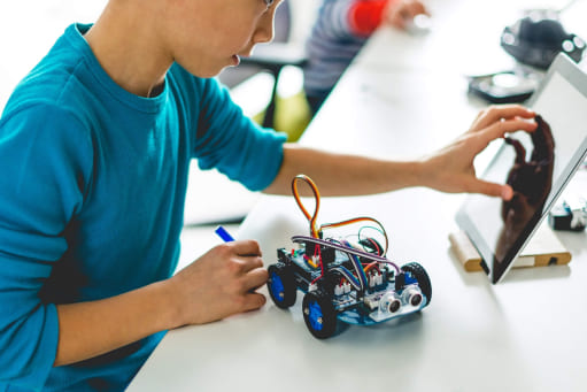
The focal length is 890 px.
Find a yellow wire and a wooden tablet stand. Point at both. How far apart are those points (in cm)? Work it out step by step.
Yellow wire: at (300, 202), depth ≈ 116.5 cm
Wooden tablet stand: at (527, 258), depth ≈ 119.1 cm
Difference across the image ≈ 31.3 cm
Depth difference = 119.1 - 116.5 = 2.6 cm
Straight-line distance = sqrt(difference across the image^2 + depth difference^2) = sqrt(31.3^2 + 2.6^2) = 31.4 cm
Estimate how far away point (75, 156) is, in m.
1.088
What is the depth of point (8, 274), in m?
1.024
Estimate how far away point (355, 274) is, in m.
1.081
